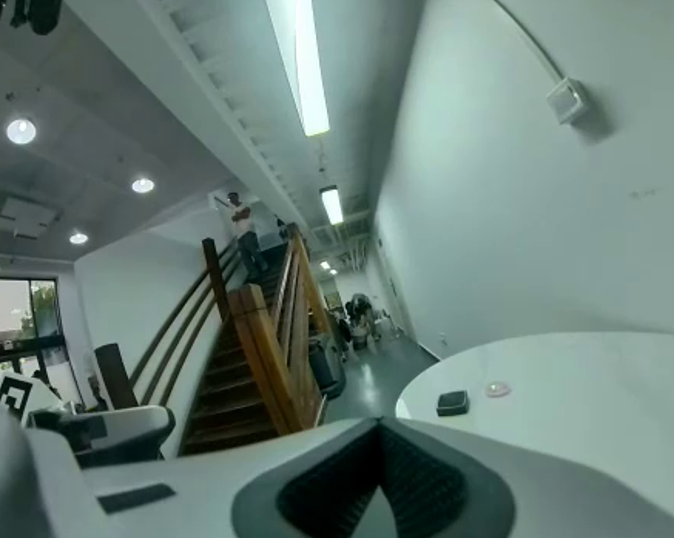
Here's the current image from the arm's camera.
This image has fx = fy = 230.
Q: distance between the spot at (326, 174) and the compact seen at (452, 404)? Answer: Approximately 292 centimetres.
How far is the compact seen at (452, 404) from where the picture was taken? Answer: Approximately 38 centimetres.
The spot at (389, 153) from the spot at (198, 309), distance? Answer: Approximately 284 centimetres.
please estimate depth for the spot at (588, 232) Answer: Approximately 40 centimetres.
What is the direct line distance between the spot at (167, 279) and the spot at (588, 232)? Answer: Approximately 352 centimetres.
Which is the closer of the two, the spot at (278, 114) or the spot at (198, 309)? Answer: The spot at (278, 114).
